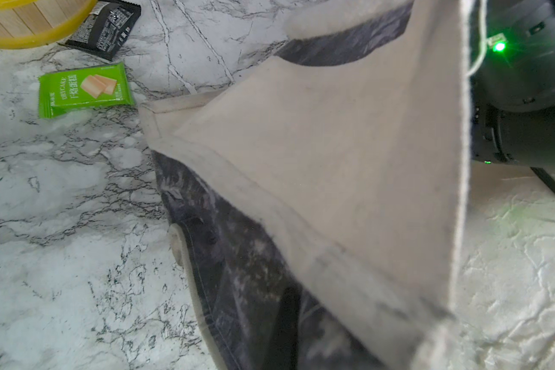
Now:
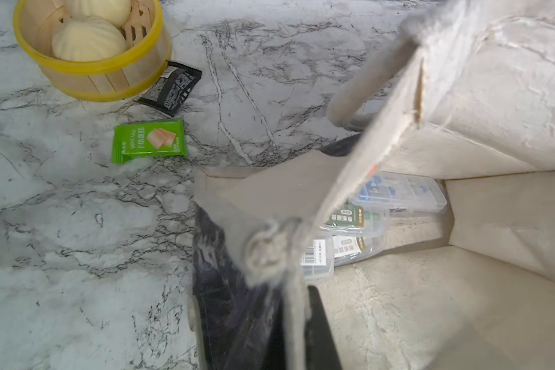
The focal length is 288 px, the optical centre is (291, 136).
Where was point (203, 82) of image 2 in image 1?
[145, 21]
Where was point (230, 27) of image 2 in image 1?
out of view
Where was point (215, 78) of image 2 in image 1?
[159, 15]
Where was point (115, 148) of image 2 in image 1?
[41, 100]
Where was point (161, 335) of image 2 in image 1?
[125, 297]
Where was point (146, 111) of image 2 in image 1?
[78, 57]
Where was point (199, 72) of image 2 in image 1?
[137, 7]
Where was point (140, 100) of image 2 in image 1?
[67, 43]
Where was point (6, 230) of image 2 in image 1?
out of view
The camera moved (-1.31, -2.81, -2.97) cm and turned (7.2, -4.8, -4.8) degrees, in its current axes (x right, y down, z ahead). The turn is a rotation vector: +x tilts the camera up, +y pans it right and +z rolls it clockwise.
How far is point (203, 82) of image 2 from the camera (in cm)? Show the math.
In image 1: (145, 21)
Lens distortion: small, but non-square pixels can throw off triangulation
Depth by eye ≈ 41.3 cm
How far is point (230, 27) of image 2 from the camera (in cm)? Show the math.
In image 1: out of view, so can't triangulate
Depth by eye ≈ 46.5 cm
